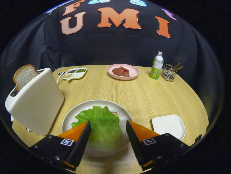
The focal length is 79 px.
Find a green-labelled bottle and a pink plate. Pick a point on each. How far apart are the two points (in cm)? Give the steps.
Green-labelled bottle: pixel (157, 65), depth ~ 37.7 cm
Pink plate: pixel (132, 73), depth ~ 48.7 cm
Gap in the image plane ~ 13.6 cm
Depth gap = 48.7 - 37.7 = 11.0 cm
Straight-line distance = sqrt(gap in the image plane**2 + depth gap**2) = sqrt(13.6**2 + 11.0**2) = 17.5 cm
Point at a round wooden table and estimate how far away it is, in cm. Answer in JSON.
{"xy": [145, 96], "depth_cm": 31.9}
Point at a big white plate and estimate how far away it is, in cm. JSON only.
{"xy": [68, 121], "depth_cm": 19.9}
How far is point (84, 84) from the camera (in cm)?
40.5
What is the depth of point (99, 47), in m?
0.614
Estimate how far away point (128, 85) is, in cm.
39.3
